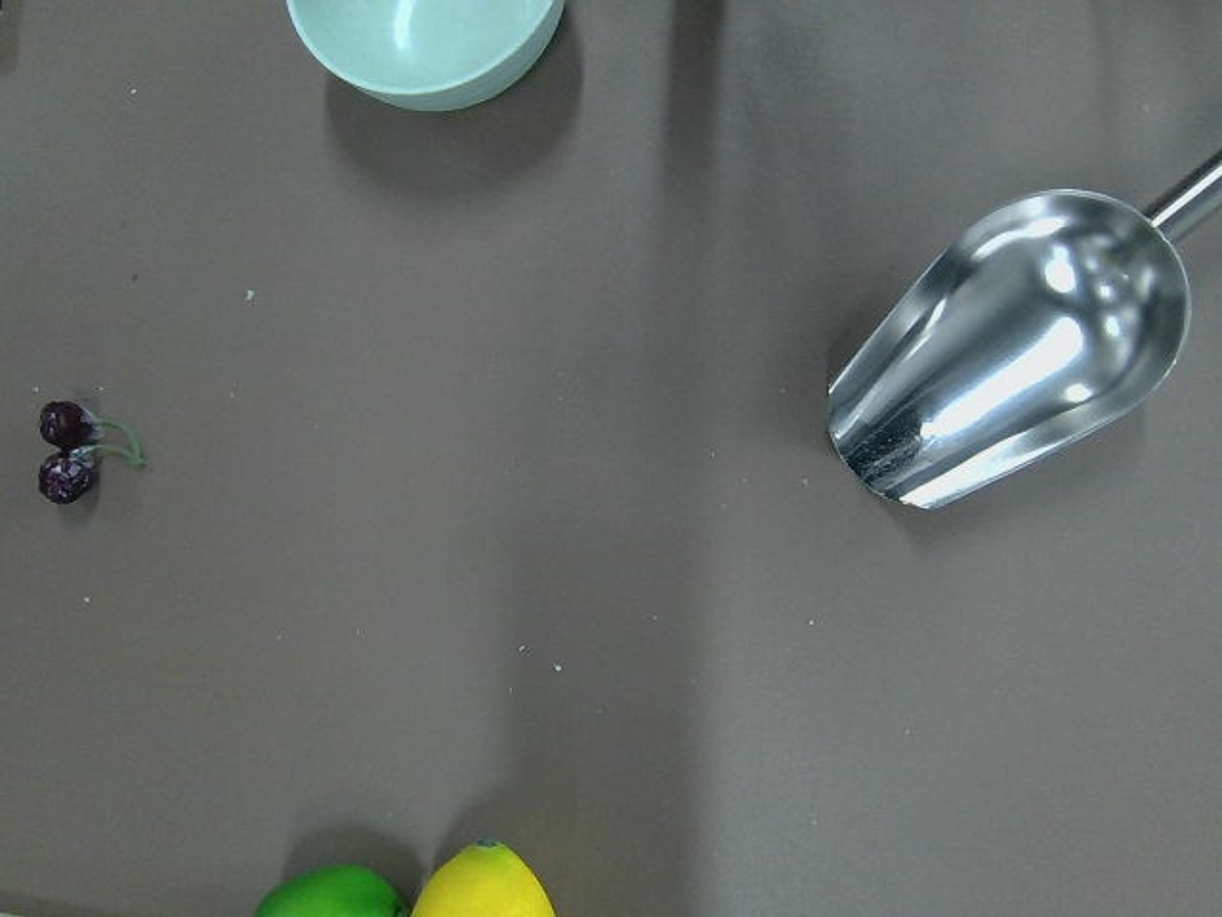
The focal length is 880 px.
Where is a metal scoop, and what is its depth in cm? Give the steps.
Pixel: (1045, 323)
Edges: (985, 216), (1093, 431)
Size in the image = √((1093 - 985)² + (431 - 216)²) = 241 px
Physical size ≈ 9.9 cm
Depth = focal length × physical size / size in the image = 880 × 9.9 / 241 = 36.1 cm
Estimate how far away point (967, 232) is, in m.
0.367
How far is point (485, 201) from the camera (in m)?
0.438
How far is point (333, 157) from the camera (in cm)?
45.4
